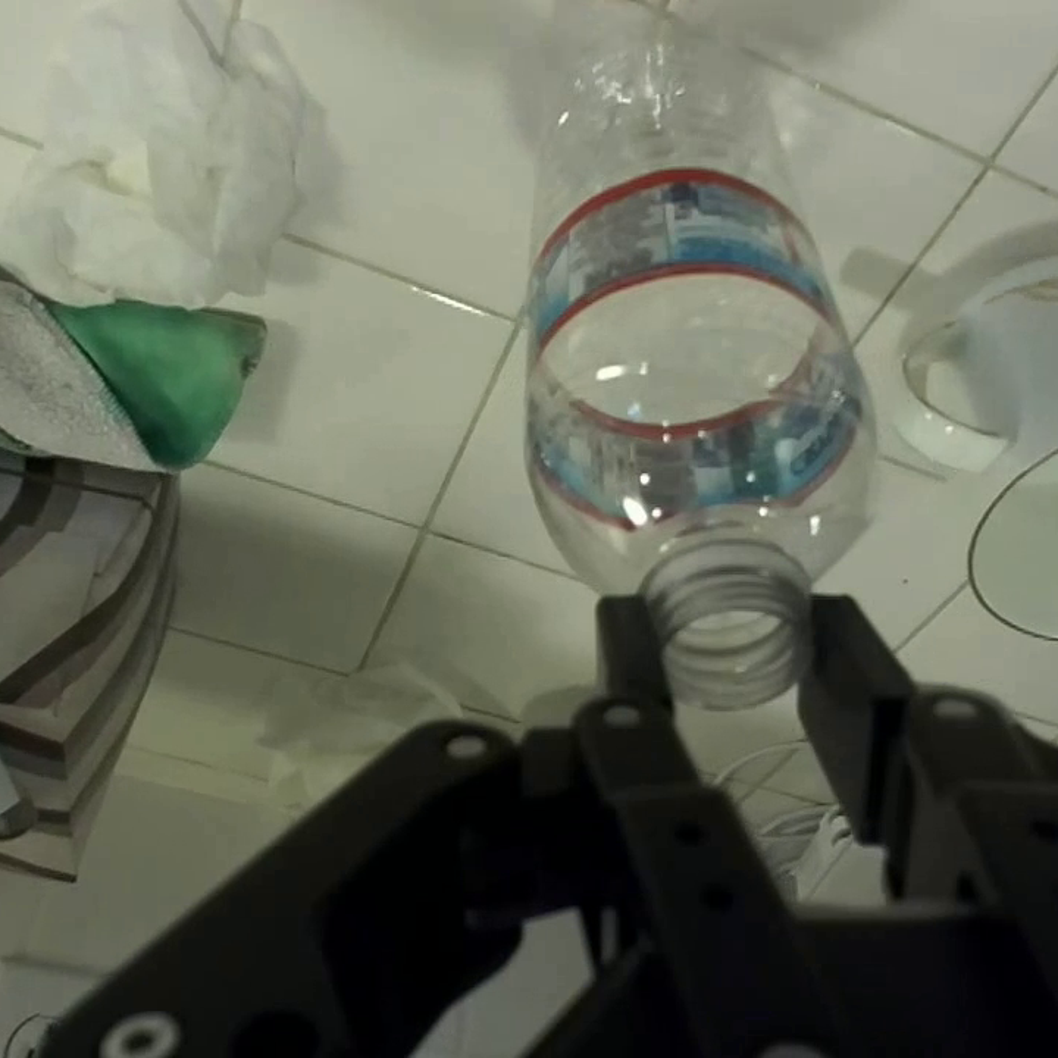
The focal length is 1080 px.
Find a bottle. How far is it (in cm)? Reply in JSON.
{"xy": [688, 470], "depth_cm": 18.1}
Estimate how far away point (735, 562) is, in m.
0.168
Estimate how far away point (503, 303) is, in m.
0.374
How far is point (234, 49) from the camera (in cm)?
31.4
